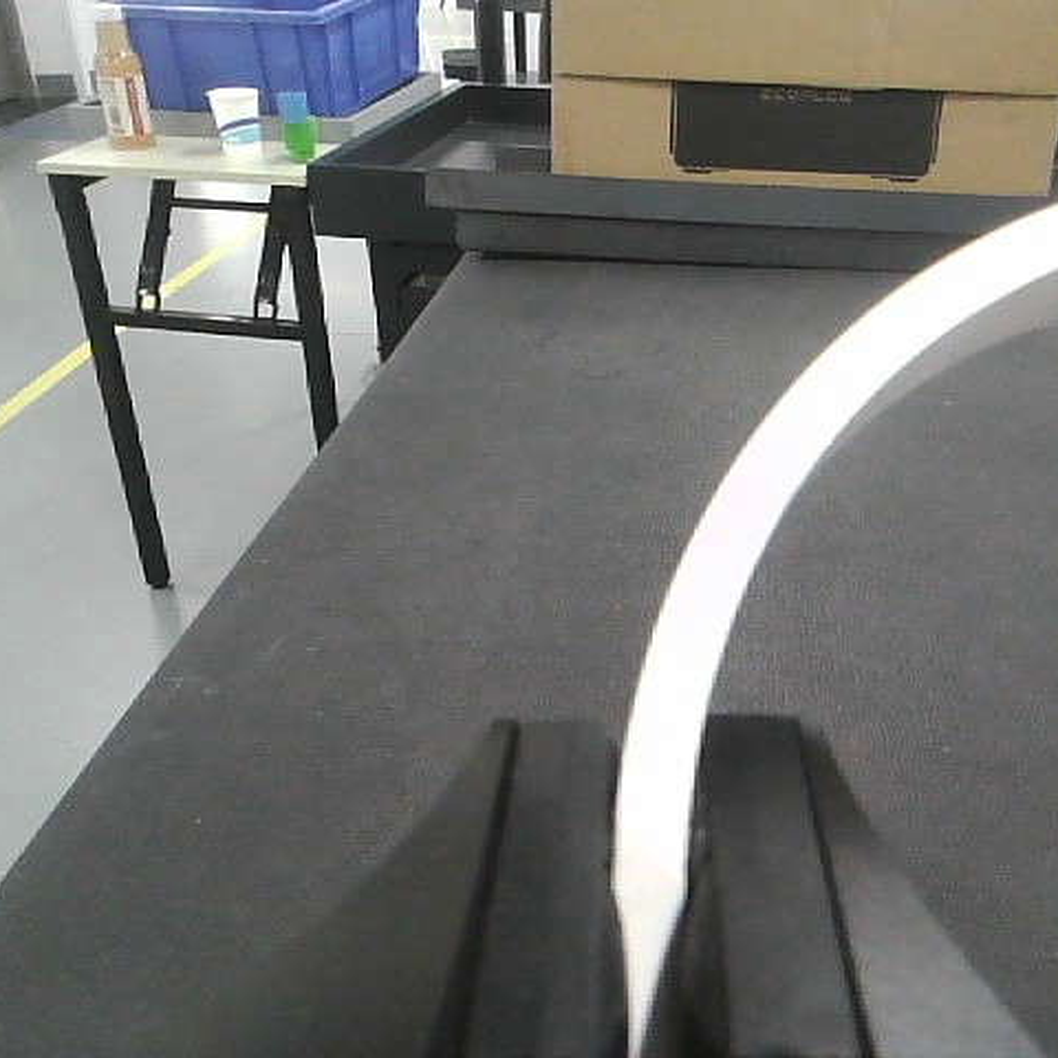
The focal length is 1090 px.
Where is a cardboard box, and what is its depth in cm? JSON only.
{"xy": [984, 144], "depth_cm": 99.8}
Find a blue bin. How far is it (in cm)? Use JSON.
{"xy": [342, 54], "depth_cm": 162.3}
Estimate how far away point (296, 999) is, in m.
0.068
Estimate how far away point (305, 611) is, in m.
0.567
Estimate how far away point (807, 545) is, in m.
0.618
